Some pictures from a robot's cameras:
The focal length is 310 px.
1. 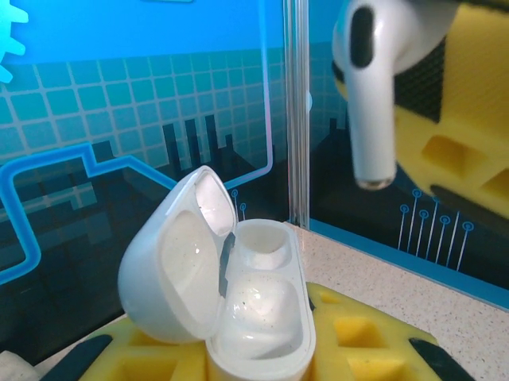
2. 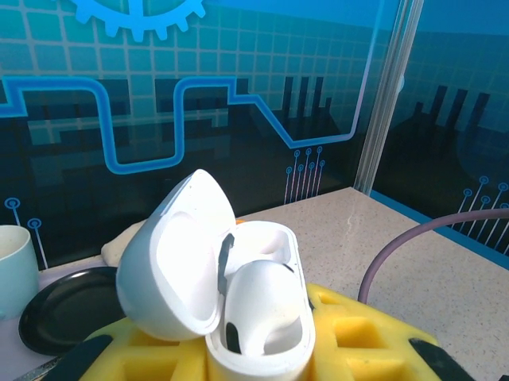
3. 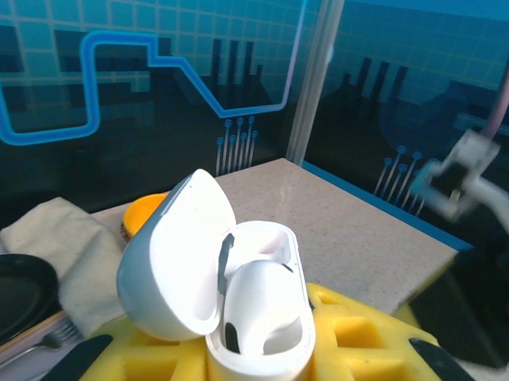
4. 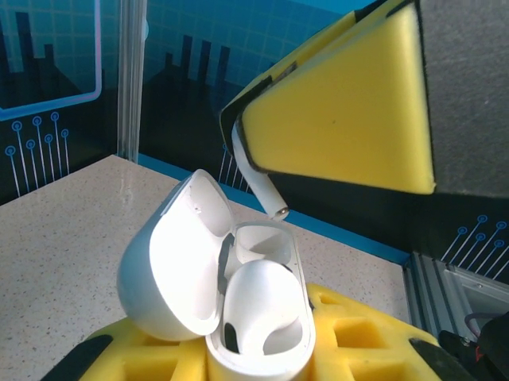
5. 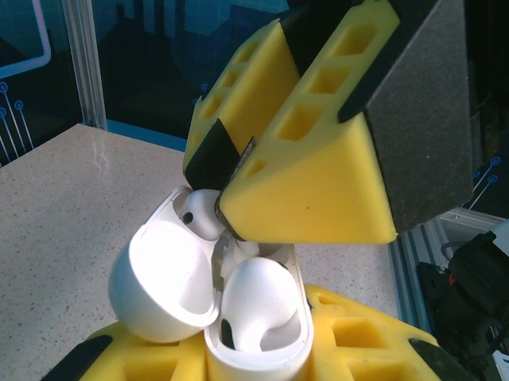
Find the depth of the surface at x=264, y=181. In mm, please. 67
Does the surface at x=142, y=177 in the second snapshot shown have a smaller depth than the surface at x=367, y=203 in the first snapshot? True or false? True
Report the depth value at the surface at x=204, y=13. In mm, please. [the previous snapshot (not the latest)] 612
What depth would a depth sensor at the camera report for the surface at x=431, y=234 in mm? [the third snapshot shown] 685
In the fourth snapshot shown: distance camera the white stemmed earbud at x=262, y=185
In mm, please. 84
